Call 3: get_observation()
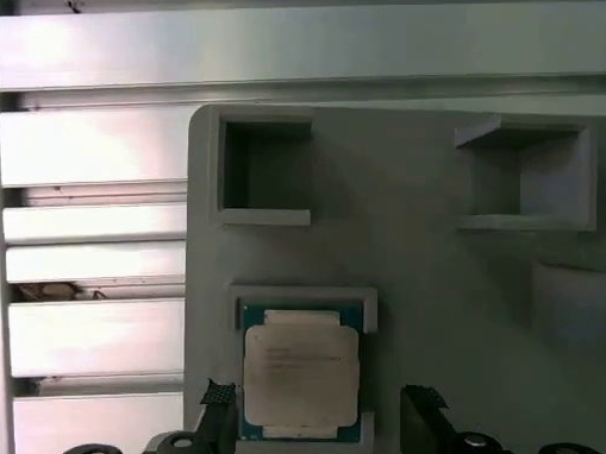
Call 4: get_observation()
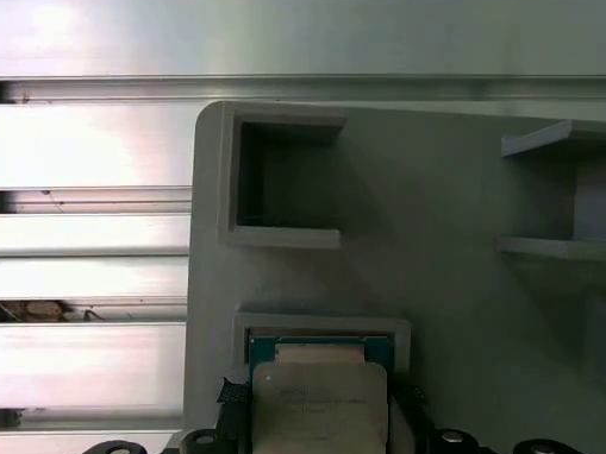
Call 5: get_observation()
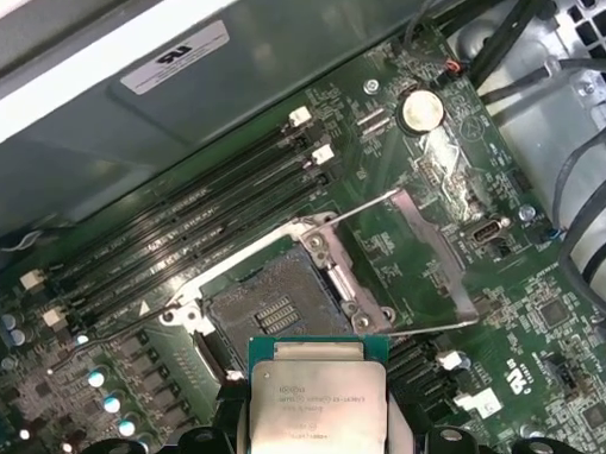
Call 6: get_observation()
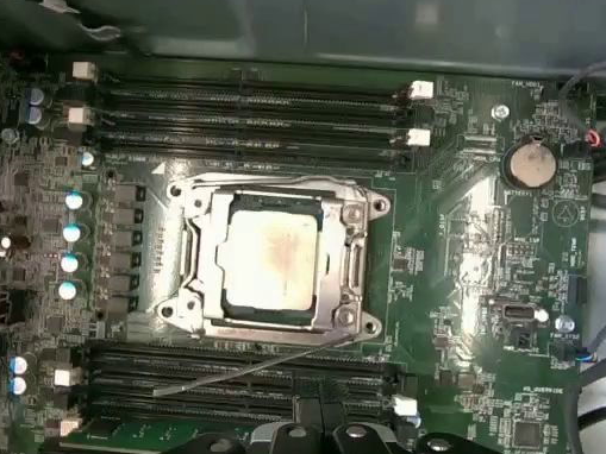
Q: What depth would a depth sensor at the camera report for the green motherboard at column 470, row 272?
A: Around 22.2 cm
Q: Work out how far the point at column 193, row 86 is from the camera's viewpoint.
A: Around 22.0 cm
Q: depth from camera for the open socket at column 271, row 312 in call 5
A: Around 23.8 cm
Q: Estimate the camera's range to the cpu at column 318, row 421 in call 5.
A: Around 15.1 cm
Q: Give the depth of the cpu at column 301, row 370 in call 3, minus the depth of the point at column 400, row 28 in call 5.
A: -5.5 cm
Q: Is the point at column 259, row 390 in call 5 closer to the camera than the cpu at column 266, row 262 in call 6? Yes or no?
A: Yes
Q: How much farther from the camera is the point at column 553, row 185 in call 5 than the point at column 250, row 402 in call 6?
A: 3.7 cm
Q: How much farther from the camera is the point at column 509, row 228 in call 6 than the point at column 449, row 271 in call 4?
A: 5.5 cm
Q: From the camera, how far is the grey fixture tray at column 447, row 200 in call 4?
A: Around 16.6 cm
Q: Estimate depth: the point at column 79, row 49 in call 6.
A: Around 22.1 cm
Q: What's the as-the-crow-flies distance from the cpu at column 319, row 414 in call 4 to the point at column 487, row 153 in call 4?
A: Around 10.5 cm
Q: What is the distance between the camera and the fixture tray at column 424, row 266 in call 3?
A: Around 19.2 cm
